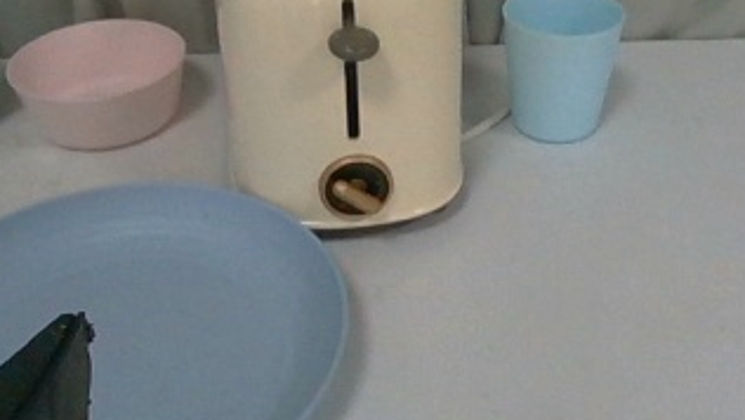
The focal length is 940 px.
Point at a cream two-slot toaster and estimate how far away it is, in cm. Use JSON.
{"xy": [340, 27], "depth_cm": 46.2}
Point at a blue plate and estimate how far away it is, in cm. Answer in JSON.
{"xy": [213, 303], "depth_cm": 47.9}
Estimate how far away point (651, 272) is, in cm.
50.5
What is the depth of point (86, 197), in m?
0.52
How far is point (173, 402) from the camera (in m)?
0.42
